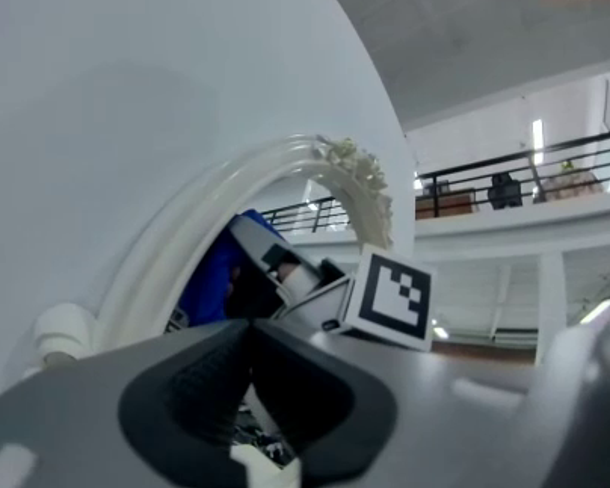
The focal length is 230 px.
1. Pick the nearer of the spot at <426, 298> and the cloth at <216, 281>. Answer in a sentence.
Comparing the spot at <426, 298> and the cloth at <216, 281>, the smaller distance from the camera belongs to the spot at <426, 298>.
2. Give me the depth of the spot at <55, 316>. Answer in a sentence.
The spot at <55, 316> appears at a camera distance of 10.9 centimeters.
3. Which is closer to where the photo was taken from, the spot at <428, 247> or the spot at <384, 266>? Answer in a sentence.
Between the spot at <428, 247> and the spot at <384, 266>, the one more in the foreground is the spot at <384, 266>.
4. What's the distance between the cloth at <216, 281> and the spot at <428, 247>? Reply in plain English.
Straight-line distance, the cloth at <216, 281> to the spot at <428, 247>: 277.8 centimeters.
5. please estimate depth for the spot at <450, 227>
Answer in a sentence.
Seen from the camera, the spot at <450, 227> lies at a depth of 240.4 centimeters.
